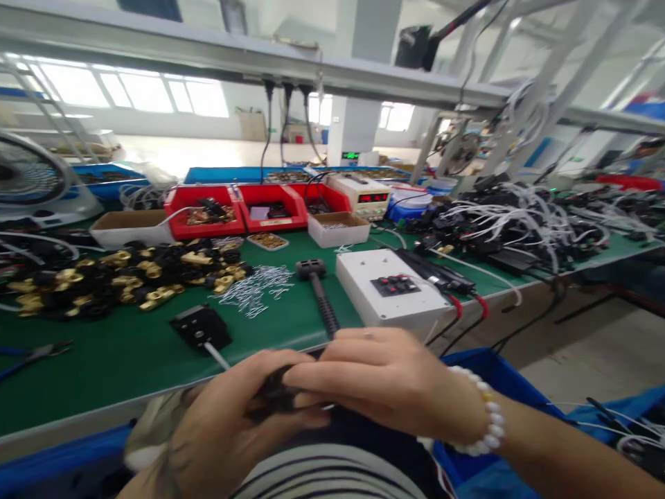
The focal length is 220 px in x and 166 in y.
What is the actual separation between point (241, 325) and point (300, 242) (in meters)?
0.333

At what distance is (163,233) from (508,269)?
0.833 metres

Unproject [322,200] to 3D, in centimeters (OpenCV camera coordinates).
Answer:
(-3.5, -22.5, 78.3)

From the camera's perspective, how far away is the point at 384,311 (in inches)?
12.01

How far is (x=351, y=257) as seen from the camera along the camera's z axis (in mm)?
434

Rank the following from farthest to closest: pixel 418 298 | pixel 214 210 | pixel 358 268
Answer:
pixel 214 210 > pixel 358 268 > pixel 418 298

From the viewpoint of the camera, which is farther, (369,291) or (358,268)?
(358,268)

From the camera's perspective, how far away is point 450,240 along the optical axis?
610mm

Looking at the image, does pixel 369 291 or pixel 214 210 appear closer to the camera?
pixel 369 291

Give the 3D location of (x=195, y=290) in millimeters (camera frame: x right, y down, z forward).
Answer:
(-251, 102, 403)

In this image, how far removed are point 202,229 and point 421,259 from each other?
0.552 m

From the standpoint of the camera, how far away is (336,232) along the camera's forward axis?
0.558m

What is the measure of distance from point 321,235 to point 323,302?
248mm

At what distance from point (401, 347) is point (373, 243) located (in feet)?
1.592

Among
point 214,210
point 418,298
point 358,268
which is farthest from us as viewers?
point 214,210

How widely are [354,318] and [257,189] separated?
0.636 metres

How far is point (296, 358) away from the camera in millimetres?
150

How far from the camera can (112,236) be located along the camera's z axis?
479 millimetres

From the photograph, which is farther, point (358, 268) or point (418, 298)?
point (358, 268)

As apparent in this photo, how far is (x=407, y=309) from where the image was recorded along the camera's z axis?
0.310 m

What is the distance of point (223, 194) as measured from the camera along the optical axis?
2.370 ft

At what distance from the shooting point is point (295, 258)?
1.748 feet

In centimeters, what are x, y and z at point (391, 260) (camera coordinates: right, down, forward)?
(11.6, 3.0, 42.6)
